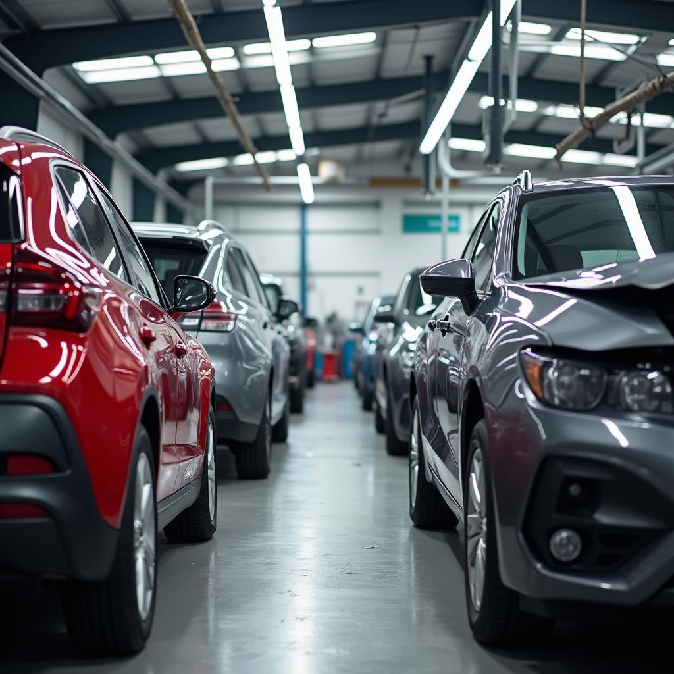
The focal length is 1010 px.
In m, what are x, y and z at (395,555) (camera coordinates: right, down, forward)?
(0.28, 1.04, 4.81)

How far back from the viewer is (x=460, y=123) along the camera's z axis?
24234mm

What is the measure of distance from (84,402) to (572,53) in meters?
15.4

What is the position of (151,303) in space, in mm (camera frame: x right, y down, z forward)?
(-681, -125, 3699)

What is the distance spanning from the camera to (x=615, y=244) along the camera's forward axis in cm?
392

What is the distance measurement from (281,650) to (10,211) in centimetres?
161

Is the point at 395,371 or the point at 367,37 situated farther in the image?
the point at 367,37

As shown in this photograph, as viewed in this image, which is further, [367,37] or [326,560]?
[367,37]

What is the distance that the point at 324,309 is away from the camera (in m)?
29.3

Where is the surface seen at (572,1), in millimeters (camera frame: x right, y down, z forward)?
(3079, -4376, 13141)

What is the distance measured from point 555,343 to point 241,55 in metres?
14.3

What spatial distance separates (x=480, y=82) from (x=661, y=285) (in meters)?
16.2

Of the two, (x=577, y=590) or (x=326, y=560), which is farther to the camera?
(x=326, y=560)

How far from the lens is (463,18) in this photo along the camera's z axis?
13586 millimetres

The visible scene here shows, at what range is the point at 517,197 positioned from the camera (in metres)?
4.05

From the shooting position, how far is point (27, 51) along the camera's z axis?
13125 mm

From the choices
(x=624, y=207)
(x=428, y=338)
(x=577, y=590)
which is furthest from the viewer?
(x=428, y=338)

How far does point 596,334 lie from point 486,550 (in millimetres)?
765

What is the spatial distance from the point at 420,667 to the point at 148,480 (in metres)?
1.03

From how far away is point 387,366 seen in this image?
28.1ft

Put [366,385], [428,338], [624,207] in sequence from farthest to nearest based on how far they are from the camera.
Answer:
[366,385], [428,338], [624,207]

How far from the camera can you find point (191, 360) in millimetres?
4270

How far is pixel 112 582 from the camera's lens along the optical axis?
2.86 m
